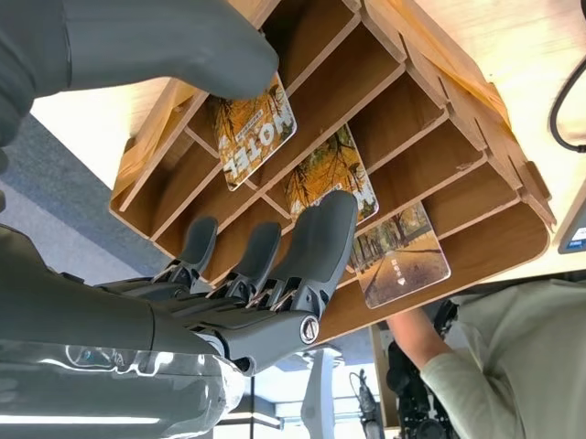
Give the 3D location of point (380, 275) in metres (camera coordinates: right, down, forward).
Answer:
(0.047, 0.031, 0.215)

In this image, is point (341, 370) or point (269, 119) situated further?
point (341, 370)

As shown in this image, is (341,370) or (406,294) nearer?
(406,294)

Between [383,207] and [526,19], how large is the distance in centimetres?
14.8

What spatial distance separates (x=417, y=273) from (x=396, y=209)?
1.38 inches

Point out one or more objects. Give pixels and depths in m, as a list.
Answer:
- card marked HOTEL (249, 137): 0.184 m

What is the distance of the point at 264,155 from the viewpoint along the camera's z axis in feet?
0.58

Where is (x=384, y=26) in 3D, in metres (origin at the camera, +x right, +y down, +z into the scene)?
(0.034, -0.071, 0.147)

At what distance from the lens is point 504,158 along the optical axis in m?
0.17

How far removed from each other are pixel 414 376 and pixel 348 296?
1769 millimetres

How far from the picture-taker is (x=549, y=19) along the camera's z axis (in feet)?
0.77

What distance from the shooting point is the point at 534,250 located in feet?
0.60

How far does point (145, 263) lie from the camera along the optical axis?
2.15 meters

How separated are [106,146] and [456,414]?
68.2 centimetres

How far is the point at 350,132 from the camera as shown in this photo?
19.1cm

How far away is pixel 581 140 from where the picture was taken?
315mm

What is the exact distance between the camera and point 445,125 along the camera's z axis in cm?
18.5

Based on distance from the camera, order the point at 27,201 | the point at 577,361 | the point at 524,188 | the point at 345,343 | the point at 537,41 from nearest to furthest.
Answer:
the point at 524,188 < the point at 537,41 < the point at 577,361 < the point at 27,201 < the point at 345,343
